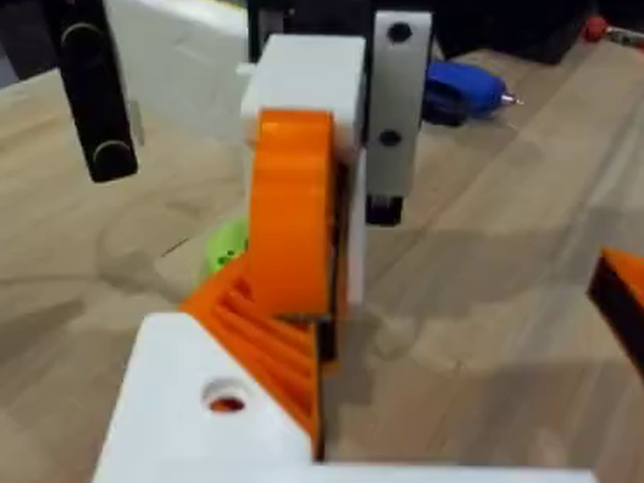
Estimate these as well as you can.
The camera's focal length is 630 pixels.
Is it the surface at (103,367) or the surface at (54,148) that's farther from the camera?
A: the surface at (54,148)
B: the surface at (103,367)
A
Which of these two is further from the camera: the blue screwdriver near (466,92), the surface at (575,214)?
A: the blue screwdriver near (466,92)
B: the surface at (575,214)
A
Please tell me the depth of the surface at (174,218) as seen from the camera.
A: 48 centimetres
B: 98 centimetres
A
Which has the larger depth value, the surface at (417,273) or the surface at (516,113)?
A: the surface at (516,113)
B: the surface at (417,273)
A
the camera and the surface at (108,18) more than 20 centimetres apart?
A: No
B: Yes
B
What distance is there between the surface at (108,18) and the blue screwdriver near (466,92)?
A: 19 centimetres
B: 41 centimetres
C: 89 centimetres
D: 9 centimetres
B
